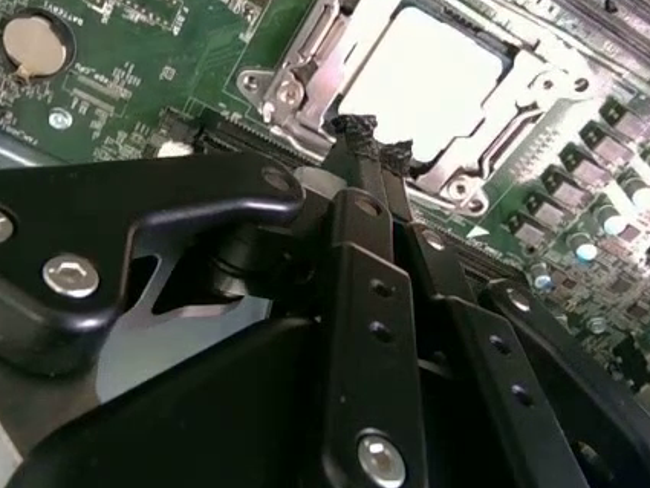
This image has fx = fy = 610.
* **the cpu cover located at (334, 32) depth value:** 0.18 metres.
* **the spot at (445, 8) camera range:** 0.18 metres.
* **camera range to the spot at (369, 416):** 0.07 metres.
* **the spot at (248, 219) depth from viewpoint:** 0.11 metres.
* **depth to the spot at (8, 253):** 0.07 metres.
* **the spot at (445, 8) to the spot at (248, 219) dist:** 0.11 metres.
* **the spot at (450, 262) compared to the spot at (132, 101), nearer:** The spot at (450, 262).
